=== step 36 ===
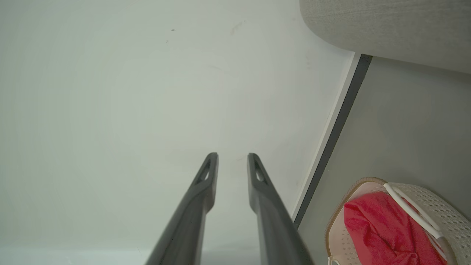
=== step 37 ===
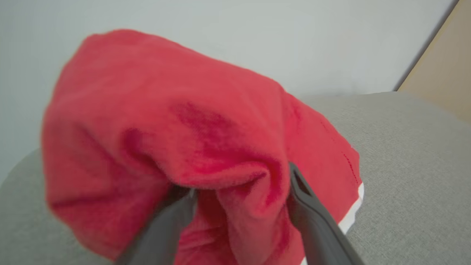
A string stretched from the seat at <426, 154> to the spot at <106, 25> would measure 477 mm.
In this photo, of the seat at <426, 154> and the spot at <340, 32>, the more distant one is the spot at <340, 32>.
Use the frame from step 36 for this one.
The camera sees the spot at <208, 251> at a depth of 964 mm.
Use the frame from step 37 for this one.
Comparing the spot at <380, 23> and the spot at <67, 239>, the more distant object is the spot at <380, 23>.
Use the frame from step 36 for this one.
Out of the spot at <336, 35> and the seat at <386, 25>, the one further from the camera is the spot at <336, 35>.
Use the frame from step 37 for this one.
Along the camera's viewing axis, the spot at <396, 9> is 553 mm out.
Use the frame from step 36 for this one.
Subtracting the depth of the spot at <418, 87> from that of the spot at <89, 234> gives 428 mm.
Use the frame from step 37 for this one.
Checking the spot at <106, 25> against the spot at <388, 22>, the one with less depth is the spot at <106, 25>.
